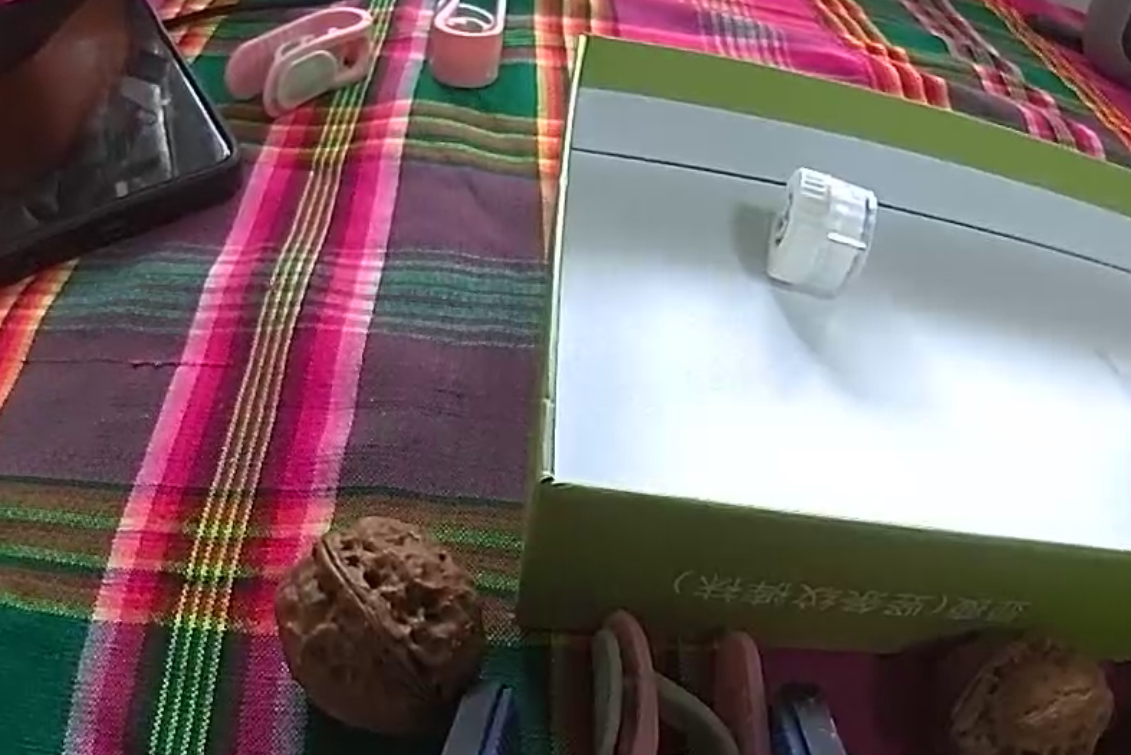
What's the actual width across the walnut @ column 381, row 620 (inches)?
1.1in wide.
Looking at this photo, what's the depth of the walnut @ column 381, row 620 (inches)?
Its depth is about 4.3in.
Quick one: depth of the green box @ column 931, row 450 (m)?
Maybe 0.181m.
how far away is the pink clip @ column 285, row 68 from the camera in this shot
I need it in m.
The depth is 0.206m.
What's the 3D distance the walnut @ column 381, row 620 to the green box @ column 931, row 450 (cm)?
Around 12.1cm.
